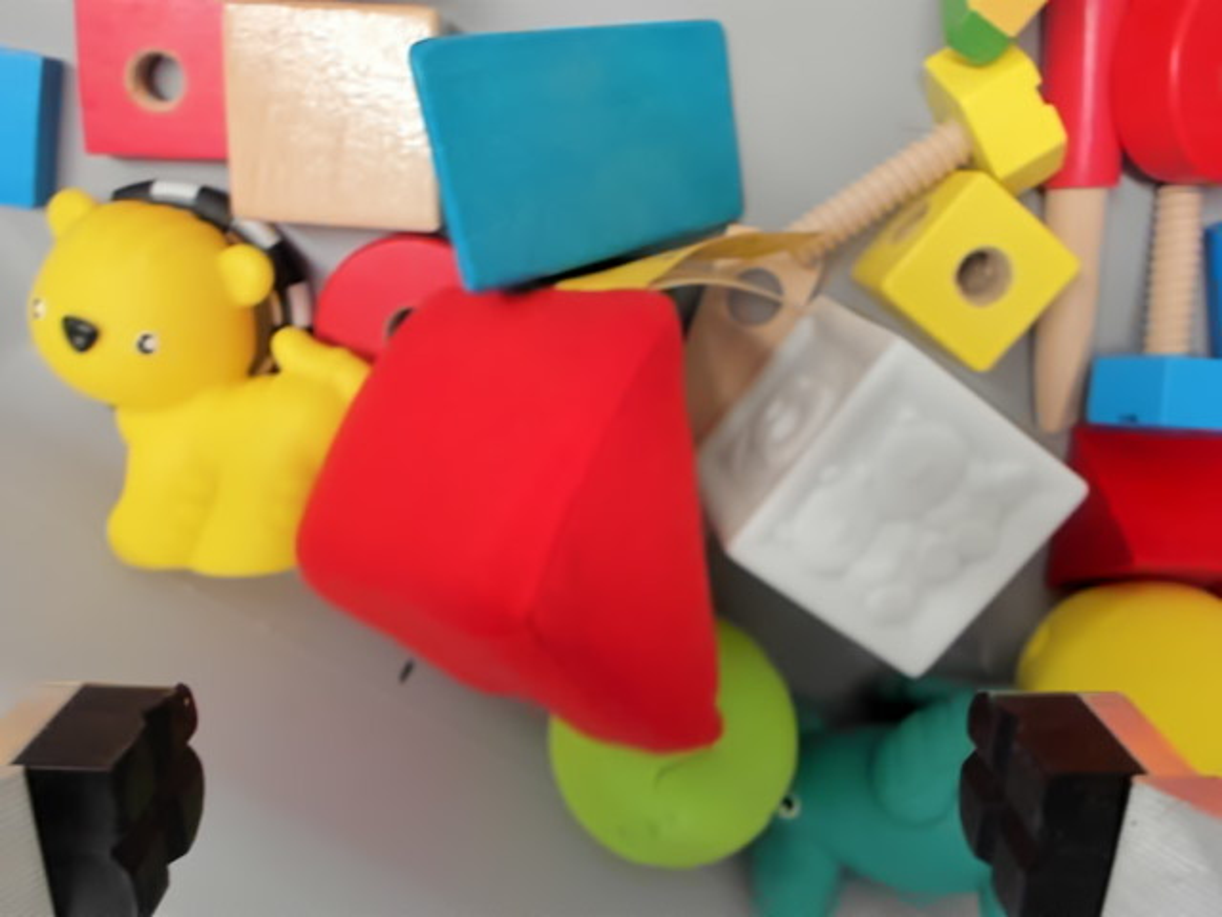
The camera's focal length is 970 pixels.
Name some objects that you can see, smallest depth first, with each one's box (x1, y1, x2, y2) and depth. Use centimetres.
red block with hole: [300, 290, 720, 751]; 16.6 cm
blue wooden block: [411, 21, 743, 290]; 19.3 cm
white embossed cube: [699, 298, 1086, 676]; 19.7 cm
yellow lion toy: [29, 189, 369, 577]; 20.2 cm
yellow block with hole: [924, 46, 1067, 193]; 20.3 cm
natural wooden block: [225, 0, 439, 231]; 20.9 cm
wooden toy screw: [790, 120, 974, 254]; 21.4 cm
red block with hole: [74, 0, 227, 160]; 21.5 cm
green ball: [550, 623, 798, 869]; 21.6 cm
blue wooden block: [0, 48, 63, 208]; 21.8 cm
blue wooden block: [1086, 355, 1222, 432]; 21.9 cm
yellow ball: [1018, 583, 1222, 776]; 22.1 cm
yellow block with hole: [853, 170, 1079, 371]; 22.4 cm
red block with hole: [313, 235, 462, 361]; 22.5 cm
wooden toy screw: [1146, 185, 1203, 355]; 22.7 cm
red block with hole: [1048, 424, 1222, 588]; 23.1 cm
teal rubber animal toy: [750, 692, 1004, 917]; 23.4 cm

